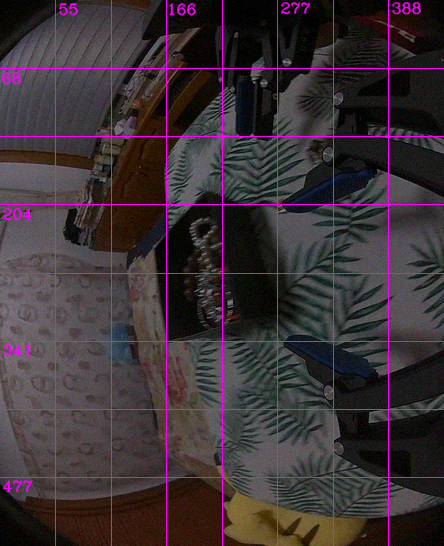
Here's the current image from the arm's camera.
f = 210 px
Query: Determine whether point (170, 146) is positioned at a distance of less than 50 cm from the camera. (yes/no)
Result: no
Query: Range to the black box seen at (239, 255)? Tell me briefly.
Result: Roughly 18.4 cm from the viewpoint.
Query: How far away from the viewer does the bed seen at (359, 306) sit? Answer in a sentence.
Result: I'd estimate 14.2 cm.
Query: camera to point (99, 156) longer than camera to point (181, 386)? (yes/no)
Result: yes
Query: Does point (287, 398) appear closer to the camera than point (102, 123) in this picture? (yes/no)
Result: yes
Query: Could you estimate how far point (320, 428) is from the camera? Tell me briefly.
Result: 14.7 cm or so.
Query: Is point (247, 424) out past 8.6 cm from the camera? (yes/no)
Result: yes
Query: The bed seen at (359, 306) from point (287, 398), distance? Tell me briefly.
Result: ~11.5 cm
